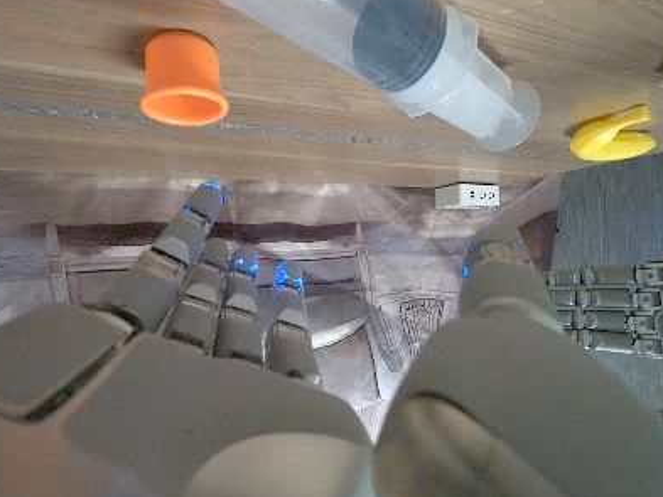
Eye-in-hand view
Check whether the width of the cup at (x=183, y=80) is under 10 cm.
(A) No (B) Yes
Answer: B
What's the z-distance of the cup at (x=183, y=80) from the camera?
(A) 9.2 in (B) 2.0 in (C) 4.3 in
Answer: A
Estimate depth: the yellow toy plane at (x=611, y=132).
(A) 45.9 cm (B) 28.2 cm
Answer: A
